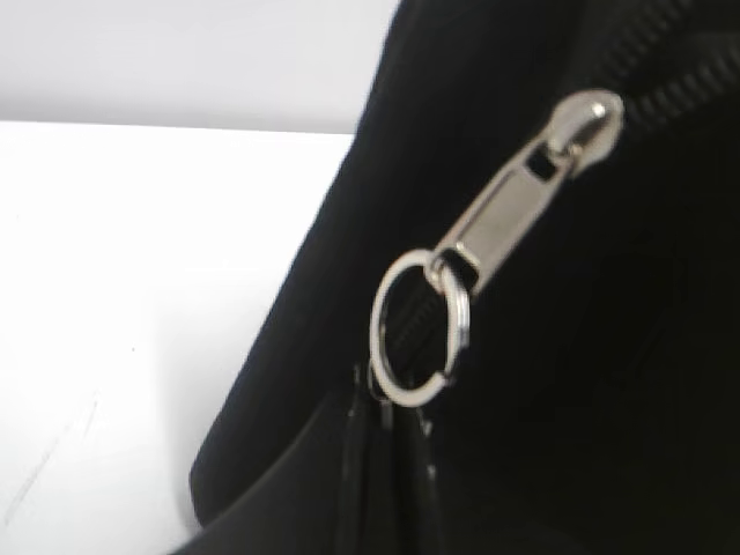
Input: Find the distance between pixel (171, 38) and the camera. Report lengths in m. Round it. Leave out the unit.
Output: 0.35
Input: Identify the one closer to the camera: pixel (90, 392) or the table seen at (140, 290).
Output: pixel (90, 392)
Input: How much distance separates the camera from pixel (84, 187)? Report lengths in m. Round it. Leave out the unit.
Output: 0.28
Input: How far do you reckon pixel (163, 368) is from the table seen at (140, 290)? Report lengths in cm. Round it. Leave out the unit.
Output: 4
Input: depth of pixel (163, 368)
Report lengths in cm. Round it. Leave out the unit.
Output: 21
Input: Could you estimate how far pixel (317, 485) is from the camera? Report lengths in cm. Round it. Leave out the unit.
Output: 8
